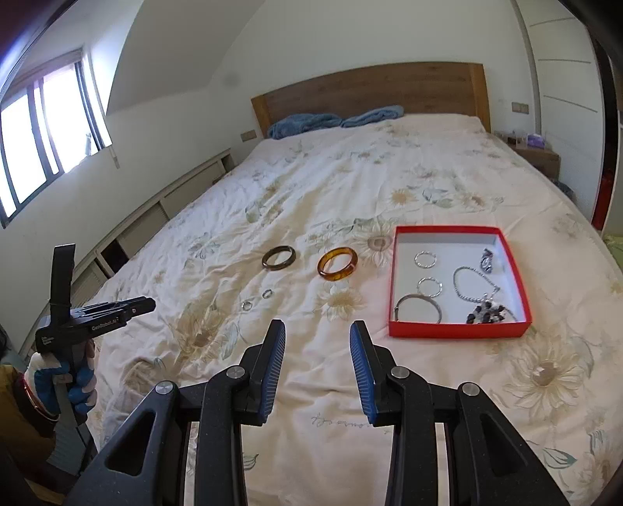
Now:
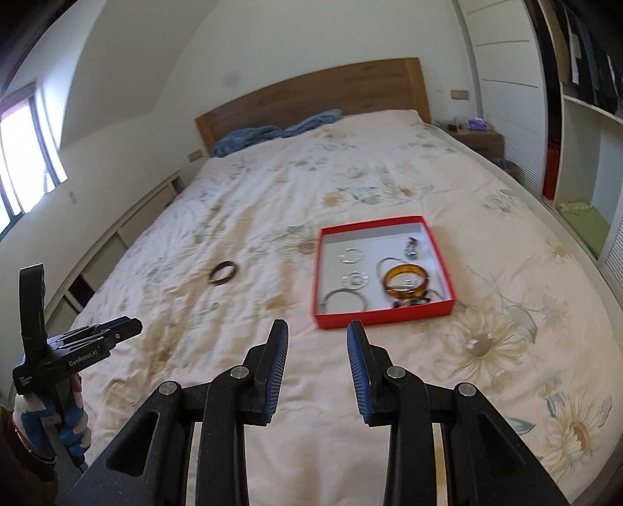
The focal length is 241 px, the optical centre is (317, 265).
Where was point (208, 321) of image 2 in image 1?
[258, 309]
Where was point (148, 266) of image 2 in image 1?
[192, 240]
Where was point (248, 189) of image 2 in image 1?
[307, 174]
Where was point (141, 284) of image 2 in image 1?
[183, 257]
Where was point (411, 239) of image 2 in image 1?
[487, 252]
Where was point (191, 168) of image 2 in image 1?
[243, 147]
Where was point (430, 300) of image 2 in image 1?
[504, 319]
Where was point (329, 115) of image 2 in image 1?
[392, 111]
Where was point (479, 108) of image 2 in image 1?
[538, 124]
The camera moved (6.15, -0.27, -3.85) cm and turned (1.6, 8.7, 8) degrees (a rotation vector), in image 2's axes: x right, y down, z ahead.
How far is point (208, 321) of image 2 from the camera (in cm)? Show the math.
Match in image 1: (258, 309)
Lens distortion: too large to triangulate
Depth by eye ≈ 43.2 cm
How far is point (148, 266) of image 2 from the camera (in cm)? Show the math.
Match in image 1: (192, 240)
Lens distortion: too large to triangulate
Depth by eye ≈ 70.4 cm
